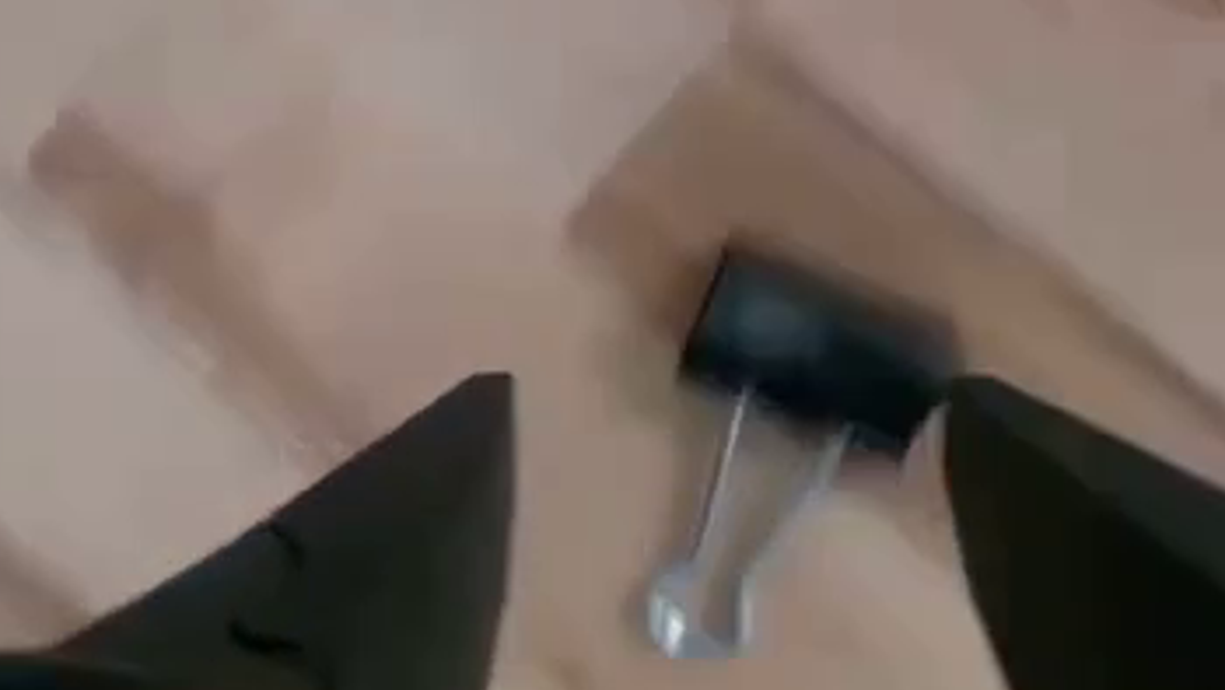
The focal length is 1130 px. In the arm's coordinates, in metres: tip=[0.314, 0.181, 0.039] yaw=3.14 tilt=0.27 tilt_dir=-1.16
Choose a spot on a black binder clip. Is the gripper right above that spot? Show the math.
Black binder clip: pixel (810, 355)
Going straight down, the gripper lands at: (750, 331)
Offset right in the image ≈ 0.007 m
Offset up in the image ≈ -0.003 m
Image right, in the arm's axes = (cos(yaw), sin(yaw)) = (cos(3.14), sin(3.14)) = (-1.000, 0.002)
Image up, in the arm's axes = (-sin(yaw), cos(yaw)) = (-0.002, -1.000)
Move = offset right * image right + offset up * image up = 0.007 * (-1.000, 0.002) + (-0.003) * (-0.002, -1.000) = (-0.007, 0.003) m
Goal = tip + move = (0.314, 0.181) + (-0.007, 0.003) = (0.307, 0.184) m
Distance to move = sqrt((-0.007)^2 + 0.003^2) = 0.008 m
Lined up (within 0.02 m)? 0.008 < 0.02, so yes
